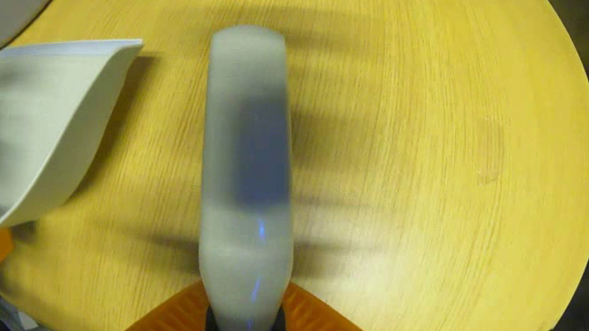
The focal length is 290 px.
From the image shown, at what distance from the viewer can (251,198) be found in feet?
0.319

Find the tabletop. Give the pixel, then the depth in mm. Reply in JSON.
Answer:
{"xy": [428, 147], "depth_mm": 177}

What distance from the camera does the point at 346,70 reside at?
17.8 cm

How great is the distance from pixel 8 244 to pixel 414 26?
398 mm

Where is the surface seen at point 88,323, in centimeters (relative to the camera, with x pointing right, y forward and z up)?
(-15.4, 14.8, -14.6)

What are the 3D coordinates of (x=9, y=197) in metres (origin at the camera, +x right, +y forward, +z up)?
(-0.231, 0.145, -0.032)

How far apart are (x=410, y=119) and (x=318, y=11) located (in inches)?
4.30

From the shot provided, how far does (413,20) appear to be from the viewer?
187 mm

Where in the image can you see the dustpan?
(17, 130)

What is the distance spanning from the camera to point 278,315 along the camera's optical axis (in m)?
0.102

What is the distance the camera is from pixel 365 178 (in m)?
0.171

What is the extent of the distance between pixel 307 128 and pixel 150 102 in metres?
0.105

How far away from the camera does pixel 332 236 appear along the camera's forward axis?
6.54 inches

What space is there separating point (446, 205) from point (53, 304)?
317 mm

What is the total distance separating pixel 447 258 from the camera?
6.67 inches

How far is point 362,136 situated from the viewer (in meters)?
0.174
